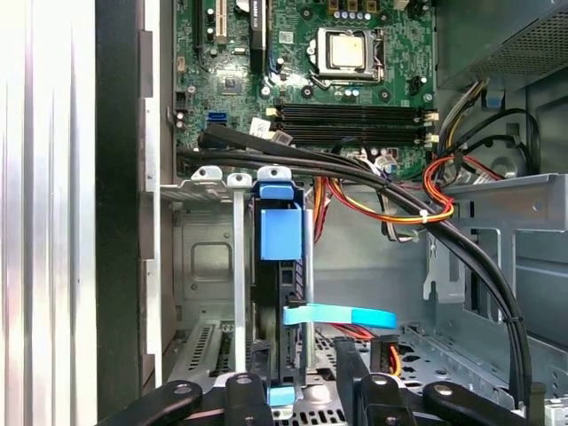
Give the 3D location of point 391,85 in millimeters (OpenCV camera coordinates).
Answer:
(103, -126, 335)

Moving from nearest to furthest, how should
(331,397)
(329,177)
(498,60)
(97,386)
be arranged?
(97,386), (331,397), (329,177), (498,60)

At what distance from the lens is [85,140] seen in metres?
0.15

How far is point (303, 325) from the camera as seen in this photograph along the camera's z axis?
0.19 meters

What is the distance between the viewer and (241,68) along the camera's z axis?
31.9cm

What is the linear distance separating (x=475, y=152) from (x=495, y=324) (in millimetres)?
177

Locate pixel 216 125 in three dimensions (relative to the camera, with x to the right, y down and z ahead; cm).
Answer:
(-5.0, -6.7, 25.5)

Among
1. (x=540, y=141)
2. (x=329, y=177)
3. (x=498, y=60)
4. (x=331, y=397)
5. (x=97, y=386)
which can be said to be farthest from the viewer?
(x=540, y=141)

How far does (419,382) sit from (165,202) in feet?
0.77

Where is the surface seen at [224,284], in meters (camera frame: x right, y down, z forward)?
(-0.056, 0.063, 0.328)

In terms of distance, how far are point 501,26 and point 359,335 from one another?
250 mm

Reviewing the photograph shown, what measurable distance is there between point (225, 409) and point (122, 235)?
9.4cm

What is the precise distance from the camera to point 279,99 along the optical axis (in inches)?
11.82

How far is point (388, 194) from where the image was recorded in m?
0.27

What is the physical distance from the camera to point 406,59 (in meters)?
0.34

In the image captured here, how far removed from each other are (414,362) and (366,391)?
20.0cm

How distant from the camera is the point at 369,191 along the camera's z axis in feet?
1.13

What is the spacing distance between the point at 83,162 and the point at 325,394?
180 mm

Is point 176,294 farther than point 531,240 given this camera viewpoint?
Yes

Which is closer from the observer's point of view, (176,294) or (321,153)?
(321,153)

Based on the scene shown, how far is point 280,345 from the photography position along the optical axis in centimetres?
18.3

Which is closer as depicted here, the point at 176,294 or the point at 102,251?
the point at 102,251

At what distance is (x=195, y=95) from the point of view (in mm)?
313
